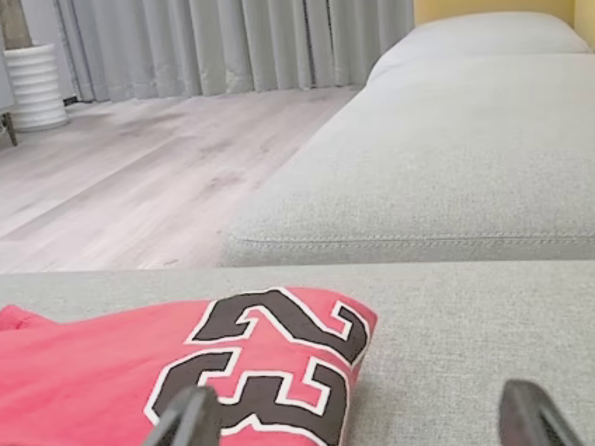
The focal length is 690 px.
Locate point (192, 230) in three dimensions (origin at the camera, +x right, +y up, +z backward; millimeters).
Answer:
(-262, -24, -1798)

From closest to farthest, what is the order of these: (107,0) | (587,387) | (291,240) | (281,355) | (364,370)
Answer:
(281,355) → (587,387) → (364,370) → (291,240) → (107,0)

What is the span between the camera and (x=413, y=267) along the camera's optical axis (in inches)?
18.37

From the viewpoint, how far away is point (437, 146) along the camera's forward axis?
775 millimetres

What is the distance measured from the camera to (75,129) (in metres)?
3.338

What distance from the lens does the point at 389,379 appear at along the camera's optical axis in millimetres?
305

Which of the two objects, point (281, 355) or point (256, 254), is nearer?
point (281, 355)

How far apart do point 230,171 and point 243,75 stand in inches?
67.31

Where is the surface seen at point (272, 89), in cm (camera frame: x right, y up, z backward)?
(-12.3, 69.8, -389.7)

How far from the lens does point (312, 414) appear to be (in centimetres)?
22.8

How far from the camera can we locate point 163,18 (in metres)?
3.938

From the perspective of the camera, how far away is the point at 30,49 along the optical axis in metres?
3.341

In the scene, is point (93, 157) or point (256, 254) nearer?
point (256, 254)

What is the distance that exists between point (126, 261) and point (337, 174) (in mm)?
984

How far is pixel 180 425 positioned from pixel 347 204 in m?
0.597

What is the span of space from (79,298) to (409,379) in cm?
25.3

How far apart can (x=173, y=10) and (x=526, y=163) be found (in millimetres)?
3482

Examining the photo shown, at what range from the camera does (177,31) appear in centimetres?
393.9

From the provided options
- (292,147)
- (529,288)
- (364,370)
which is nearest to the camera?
(364,370)

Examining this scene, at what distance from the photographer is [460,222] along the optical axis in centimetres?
62.7

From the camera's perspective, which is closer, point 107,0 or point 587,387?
point 587,387

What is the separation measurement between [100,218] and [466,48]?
3.497 ft

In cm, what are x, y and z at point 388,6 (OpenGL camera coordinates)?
(45.4, 105.2, -362.3)
